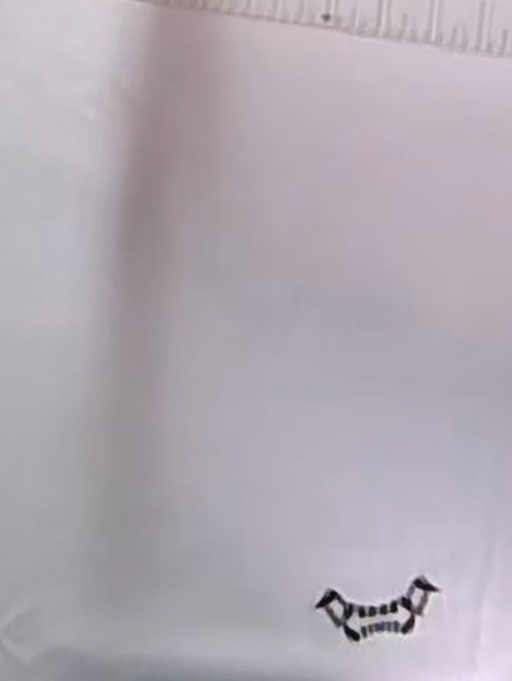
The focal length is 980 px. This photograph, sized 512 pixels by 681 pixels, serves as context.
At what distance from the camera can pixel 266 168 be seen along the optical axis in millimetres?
455

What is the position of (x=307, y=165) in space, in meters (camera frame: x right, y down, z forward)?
(0.024, -0.082, 0.456)

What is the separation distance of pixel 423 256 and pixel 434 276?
0.011m

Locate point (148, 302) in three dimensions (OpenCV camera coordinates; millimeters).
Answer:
(-50, -18, 456)

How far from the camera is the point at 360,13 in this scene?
46.0cm

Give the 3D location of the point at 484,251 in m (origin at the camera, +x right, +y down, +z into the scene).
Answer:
(0.109, -0.043, 0.471)

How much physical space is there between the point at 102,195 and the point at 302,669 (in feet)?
0.784

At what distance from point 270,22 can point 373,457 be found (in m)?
0.213

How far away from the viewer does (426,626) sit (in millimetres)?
482

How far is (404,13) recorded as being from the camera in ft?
1.525

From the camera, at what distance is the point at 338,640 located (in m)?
0.477

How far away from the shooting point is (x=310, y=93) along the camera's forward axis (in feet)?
1.482

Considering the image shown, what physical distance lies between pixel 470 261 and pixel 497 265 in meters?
0.014

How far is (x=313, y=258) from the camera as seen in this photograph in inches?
18.19

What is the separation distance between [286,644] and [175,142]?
23.9cm

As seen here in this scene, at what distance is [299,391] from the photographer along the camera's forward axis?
46.9 centimetres

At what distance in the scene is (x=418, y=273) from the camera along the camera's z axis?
0.468 m

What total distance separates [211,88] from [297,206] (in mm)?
68
